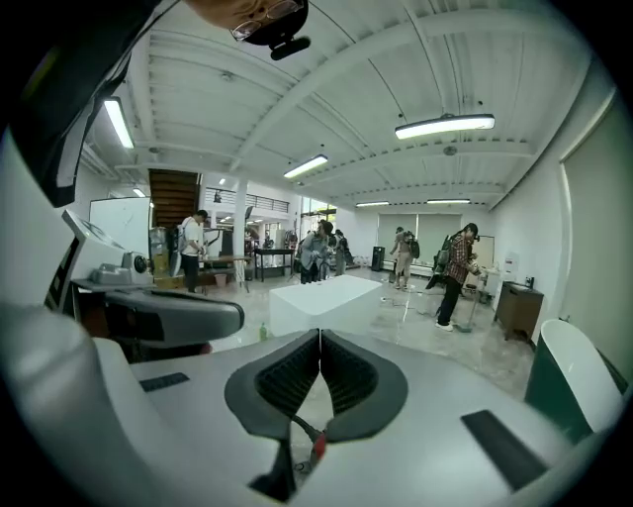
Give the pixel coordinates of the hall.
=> x=457, y=272
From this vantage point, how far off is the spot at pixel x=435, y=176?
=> 272cm.
